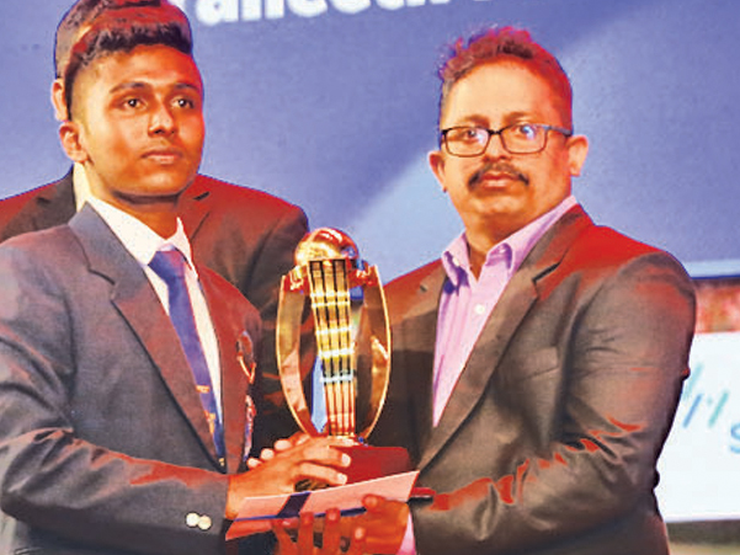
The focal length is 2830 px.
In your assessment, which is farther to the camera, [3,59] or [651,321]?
[3,59]

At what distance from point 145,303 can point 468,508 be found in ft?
2.88

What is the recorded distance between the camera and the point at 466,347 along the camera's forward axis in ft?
20.2

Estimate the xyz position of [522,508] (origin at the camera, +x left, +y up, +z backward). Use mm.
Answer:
(-313, -474, -5810)

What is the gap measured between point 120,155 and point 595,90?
1.07 metres

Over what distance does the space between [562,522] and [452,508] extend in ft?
0.81

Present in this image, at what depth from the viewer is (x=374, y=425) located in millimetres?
6178

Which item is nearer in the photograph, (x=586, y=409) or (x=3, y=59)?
(x=586, y=409)

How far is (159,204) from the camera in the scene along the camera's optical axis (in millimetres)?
6396

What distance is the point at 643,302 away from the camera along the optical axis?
19.4ft

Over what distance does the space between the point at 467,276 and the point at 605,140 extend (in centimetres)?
44

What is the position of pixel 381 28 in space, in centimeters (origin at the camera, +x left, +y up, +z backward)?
(-3, 58, -664)

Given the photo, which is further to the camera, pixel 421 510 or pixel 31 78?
pixel 31 78

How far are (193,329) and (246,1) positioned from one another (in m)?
0.96

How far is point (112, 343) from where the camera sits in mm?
6108

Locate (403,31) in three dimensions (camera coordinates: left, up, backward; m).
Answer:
(-0.08, 0.57, -6.60)

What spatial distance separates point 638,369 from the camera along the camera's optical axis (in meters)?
5.85

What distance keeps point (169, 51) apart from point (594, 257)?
112 centimetres

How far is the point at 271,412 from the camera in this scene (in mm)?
6349

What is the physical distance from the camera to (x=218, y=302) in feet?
21.0

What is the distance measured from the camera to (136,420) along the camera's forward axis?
609cm
